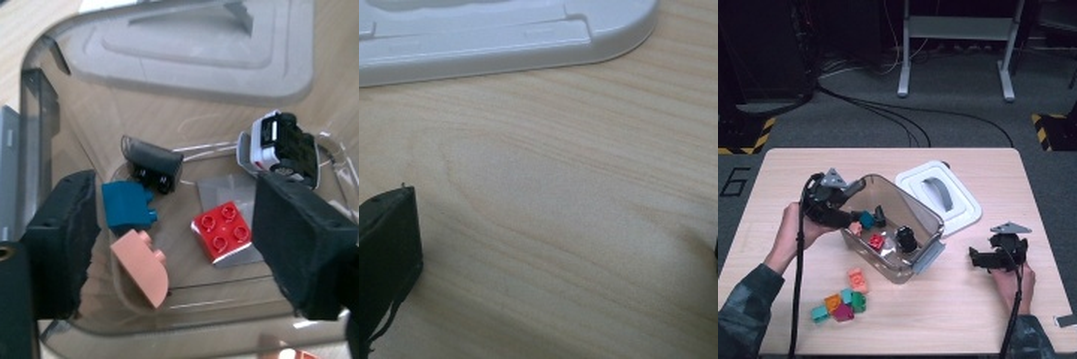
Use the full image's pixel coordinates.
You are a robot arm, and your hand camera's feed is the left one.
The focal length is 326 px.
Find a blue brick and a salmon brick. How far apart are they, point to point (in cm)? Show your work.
Blue brick: at (126, 205), depth ≈ 22.6 cm
Salmon brick: at (142, 265), depth ≈ 20.4 cm
Offset in the image plane ≈ 3.8 cm
Depth offset = 22.6 - 20.4 = 2.2 cm
Total distance = √(offset in the image plane² + depth offset²) = √(3.8² + 2.2²) = 4.4 cm
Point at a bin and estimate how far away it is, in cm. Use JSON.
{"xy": [26, 90], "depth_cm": 15.2}
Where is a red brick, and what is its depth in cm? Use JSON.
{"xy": [220, 228], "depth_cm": 22.4}
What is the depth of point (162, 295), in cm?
19.4
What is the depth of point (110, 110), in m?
0.30
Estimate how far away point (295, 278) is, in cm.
7.8
